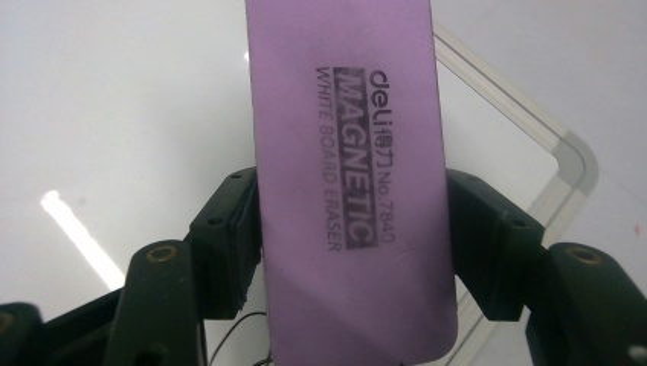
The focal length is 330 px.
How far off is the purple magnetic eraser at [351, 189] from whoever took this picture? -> Looks like 7.6 centimeters.
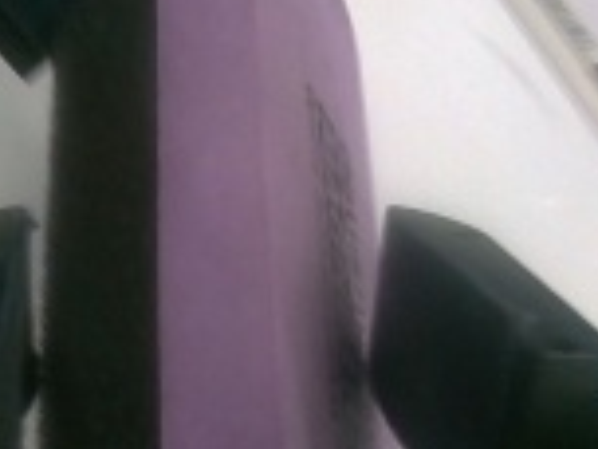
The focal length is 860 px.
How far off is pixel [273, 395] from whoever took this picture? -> Looks like 7.6 centimeters.
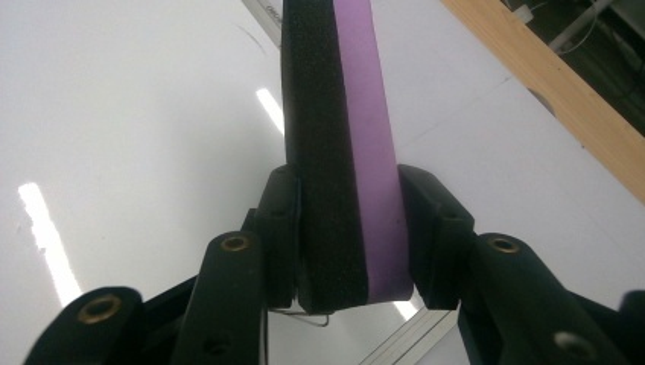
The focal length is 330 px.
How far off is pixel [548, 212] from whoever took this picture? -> Looks like 22.8 centimeters.
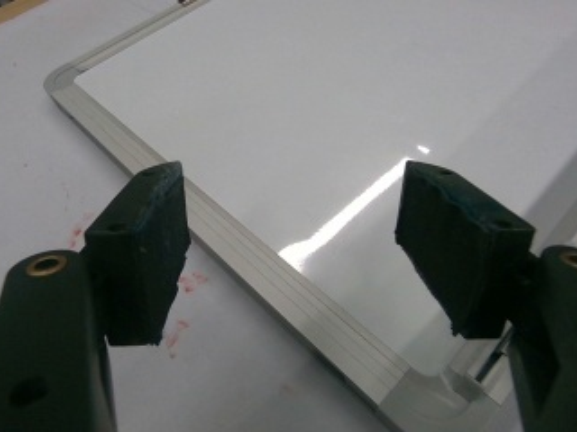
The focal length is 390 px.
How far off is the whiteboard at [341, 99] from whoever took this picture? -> Looks like 21.3 centimeters.
